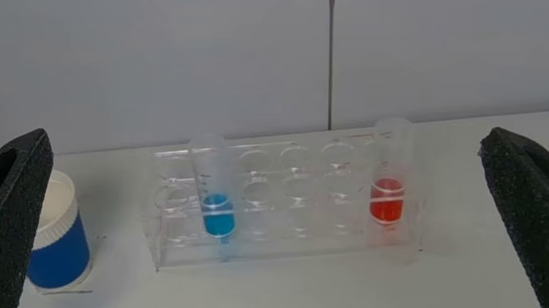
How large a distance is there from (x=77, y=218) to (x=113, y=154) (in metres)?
0.18

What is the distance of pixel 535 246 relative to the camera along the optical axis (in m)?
0.10

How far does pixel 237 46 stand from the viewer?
1.829 ft

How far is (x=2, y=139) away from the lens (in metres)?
0.62

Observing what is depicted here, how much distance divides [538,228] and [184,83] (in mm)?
508

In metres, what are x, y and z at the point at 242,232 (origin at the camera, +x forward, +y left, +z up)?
(0.503, 0.030, -0.072)

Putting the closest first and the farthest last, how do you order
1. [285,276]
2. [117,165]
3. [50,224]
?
[50,224] → [285,276] → [117,165]

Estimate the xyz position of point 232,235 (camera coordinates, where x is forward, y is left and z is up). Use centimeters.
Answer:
(50.4, 4.0, -7.6)

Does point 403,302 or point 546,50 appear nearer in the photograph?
point 403,302

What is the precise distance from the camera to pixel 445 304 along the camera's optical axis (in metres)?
0.47

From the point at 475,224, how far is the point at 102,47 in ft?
1.33

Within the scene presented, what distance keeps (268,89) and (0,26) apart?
0.926 ft

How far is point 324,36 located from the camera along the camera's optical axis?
557 millimetres

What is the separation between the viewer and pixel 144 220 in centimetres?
55.8

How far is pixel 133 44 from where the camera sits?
54.6cm

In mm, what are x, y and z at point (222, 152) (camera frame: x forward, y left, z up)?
(526, 51, 1)

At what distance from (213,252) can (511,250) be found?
0.891ft

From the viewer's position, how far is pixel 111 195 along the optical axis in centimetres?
59.4

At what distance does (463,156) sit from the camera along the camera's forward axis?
613mm

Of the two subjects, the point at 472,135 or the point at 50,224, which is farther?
the point at 472,135

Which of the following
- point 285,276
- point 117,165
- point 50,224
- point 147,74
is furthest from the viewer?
point 117,165

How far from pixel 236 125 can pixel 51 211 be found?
0.24m

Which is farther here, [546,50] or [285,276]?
[546,50]
